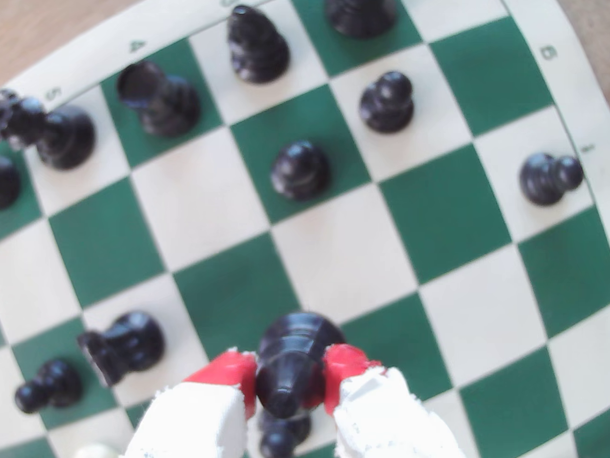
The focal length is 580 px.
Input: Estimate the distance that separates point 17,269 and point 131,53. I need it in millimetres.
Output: 92
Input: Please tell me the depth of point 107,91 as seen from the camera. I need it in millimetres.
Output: 194
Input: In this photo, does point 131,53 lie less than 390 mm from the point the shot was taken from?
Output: Yes
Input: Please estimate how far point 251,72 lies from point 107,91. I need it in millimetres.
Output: 54
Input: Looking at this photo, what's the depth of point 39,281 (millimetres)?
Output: 195
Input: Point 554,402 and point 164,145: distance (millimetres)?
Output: 168
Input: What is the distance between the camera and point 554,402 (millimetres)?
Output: 183
